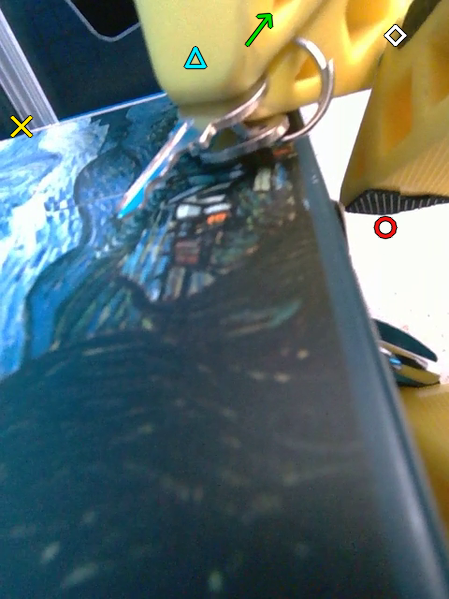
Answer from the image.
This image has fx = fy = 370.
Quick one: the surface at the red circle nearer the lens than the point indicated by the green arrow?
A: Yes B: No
B
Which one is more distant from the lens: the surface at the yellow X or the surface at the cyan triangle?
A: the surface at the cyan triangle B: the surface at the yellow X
B
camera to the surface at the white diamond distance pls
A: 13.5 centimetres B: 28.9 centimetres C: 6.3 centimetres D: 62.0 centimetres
C
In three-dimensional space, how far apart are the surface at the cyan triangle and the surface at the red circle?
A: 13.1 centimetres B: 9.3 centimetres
A
